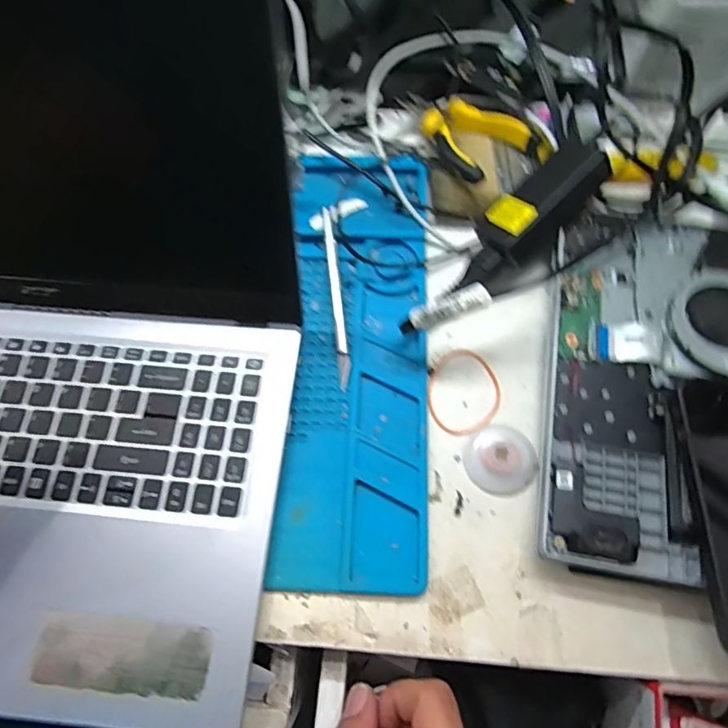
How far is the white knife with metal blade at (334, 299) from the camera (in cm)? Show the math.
Edge pixels: (327, 208), (346, 390)
True size: about 12.9 cm
Size in the image = sqrt((346 - 327)^2 + (390 - 208)^2) = 183 px
Focal length: about 520 px
Depth = focal length * true size / size in the image = 520 * 12.9 / 183 = 36.7 cm
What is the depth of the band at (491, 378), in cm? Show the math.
Edge pixels: (464, 349), (464, 436)
True size: about 5.9 cm
Size in the image = 436 - 349 = 87 px
Depth = focal length * true size / size in the image = 520 * 5.9 / 87 = 35.3 cm
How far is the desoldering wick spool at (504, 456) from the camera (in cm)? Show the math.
Edge pixels: (461, 459), (538, 460)
True size: about 4.8 cm
Size in the image = sqrt((538 - 461)^2 + (460 - 459)^2) = 77 px
Depth = focal length * true size / size in the image = 520 * 4.8 / 77 = 32.4 cm
